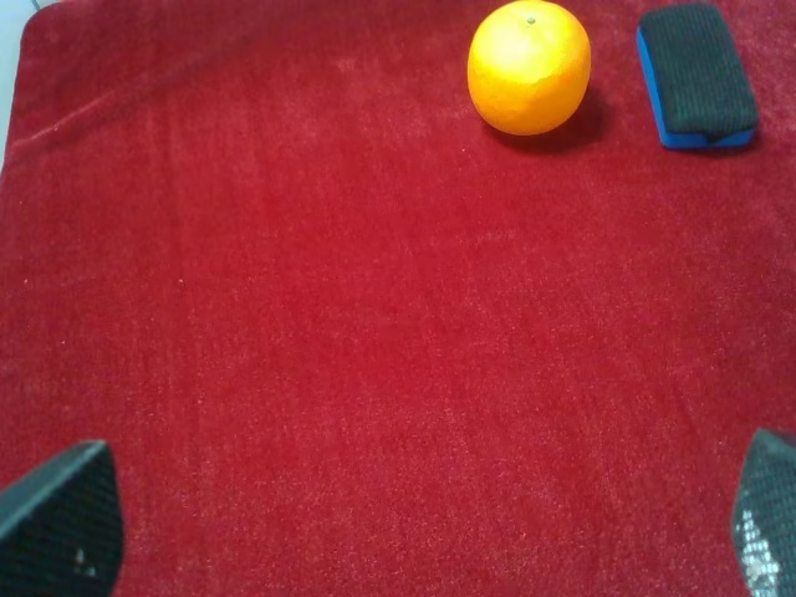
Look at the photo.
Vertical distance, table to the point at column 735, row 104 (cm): 2.8
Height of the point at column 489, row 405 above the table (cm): 0.0
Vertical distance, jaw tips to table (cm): 24.0
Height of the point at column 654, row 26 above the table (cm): 2.4
